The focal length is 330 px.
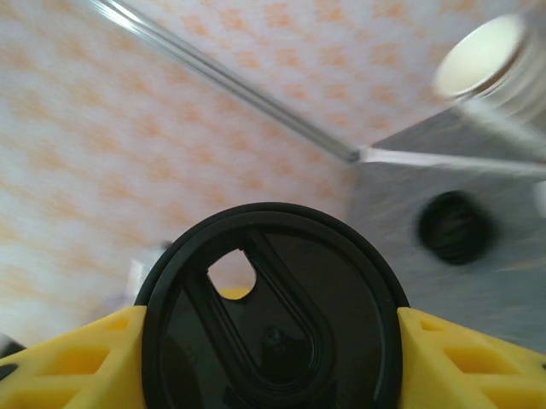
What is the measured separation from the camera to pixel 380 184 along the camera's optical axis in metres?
0.70

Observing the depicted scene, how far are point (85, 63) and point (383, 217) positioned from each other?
0.65 meters

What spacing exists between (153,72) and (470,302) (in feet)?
2.31

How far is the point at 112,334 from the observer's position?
0.08 m

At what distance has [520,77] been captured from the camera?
31.2cm

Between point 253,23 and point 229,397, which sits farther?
point 253,23

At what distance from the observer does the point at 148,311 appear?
0.09m

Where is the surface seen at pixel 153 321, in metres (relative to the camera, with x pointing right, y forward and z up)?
(-0.032, 0.086, -0.031)

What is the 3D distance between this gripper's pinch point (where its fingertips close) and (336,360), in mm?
20

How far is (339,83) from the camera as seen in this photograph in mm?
675

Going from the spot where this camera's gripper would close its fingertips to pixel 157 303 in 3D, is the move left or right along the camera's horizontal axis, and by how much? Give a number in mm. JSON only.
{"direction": "left", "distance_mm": 34}

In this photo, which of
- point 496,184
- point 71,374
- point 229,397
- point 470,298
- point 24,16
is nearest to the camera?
point 71,374

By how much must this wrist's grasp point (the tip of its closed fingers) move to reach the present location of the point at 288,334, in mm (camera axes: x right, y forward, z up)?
(3, 8, -5)

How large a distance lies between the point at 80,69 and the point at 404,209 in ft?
2.19

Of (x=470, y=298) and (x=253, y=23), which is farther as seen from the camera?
(x=253, y=23)

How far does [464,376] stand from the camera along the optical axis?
0.06 metres

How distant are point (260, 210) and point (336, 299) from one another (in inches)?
1.44

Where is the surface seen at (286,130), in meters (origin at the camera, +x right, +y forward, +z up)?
(0.024, 0.824, 0.175)

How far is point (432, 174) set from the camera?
1.904 ft

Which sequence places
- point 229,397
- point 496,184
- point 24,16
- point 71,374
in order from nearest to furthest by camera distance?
point 71,374 → point 229,397 → point 496,184 → point 24,16

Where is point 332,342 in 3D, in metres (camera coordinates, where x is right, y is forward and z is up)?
(0.016, 0.097, -0.041)

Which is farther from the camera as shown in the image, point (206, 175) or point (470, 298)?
point (206, 175)

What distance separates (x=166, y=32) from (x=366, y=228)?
1.916 ft

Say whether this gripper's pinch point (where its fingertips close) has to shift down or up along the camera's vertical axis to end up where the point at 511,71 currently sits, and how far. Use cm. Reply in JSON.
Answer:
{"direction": "up", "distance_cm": 15.8}

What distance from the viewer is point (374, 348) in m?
0.09

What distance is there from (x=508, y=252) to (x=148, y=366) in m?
0.46

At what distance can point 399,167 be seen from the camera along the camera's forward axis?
66.6 centimetres
